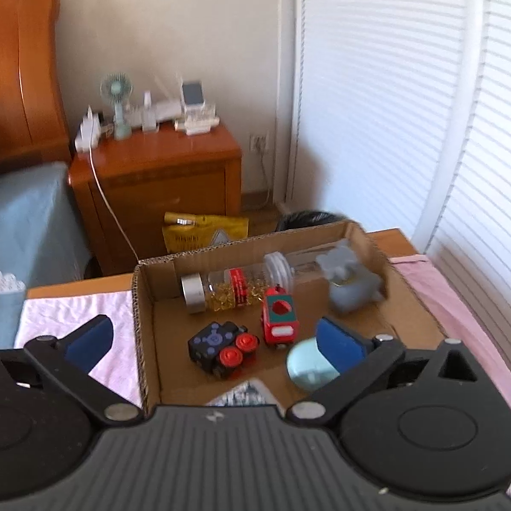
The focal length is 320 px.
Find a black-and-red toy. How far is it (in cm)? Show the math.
Pixel: (219, 348)
Endpoints: (199, 365), (246, 328)
Apparent span = √((246 − 199)² + (365 − 328)²) = 60 px
Real span ≈ 5.3 cm
Depth = focal length × real span / apparent span = 320 × 5.3 / 60 = 28.3 cm
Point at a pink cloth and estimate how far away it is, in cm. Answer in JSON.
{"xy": [458, 317], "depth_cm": 29.5}
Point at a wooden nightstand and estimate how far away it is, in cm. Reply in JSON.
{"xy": [148, 175], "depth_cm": 80.2}
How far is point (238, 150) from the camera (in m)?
0.821
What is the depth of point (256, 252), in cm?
33.4
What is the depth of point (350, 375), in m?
0.071
